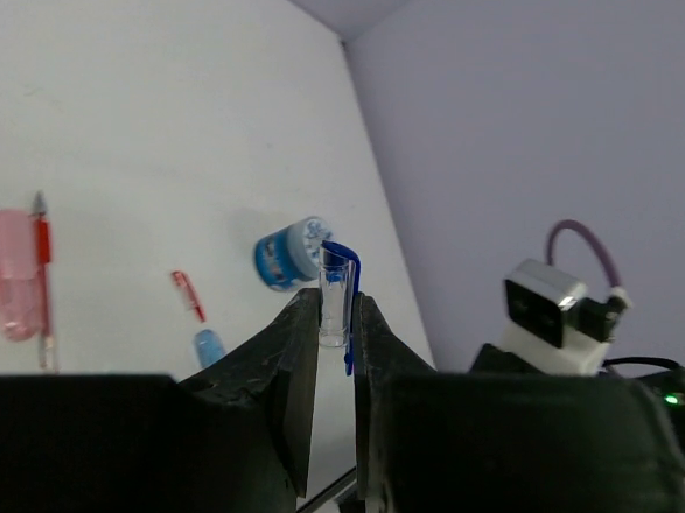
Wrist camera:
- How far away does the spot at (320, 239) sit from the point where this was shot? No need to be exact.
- I'd say 19 in.
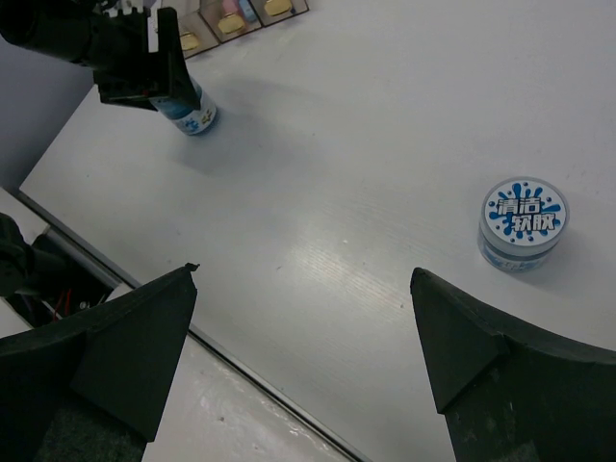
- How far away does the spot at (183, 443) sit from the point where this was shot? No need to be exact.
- I'd say 16 in.
